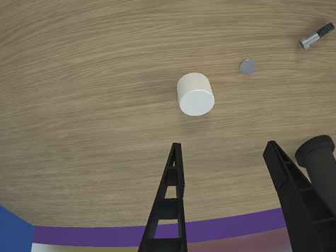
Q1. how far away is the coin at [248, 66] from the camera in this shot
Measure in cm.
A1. 25.9 cm

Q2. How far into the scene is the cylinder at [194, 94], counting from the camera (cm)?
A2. 24.9 cm

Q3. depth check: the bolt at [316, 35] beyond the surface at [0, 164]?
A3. no

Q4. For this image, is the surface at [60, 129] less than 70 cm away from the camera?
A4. yes

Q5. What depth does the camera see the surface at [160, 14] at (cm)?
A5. 21.0 cm

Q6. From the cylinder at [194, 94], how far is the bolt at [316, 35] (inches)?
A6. 6.4 in

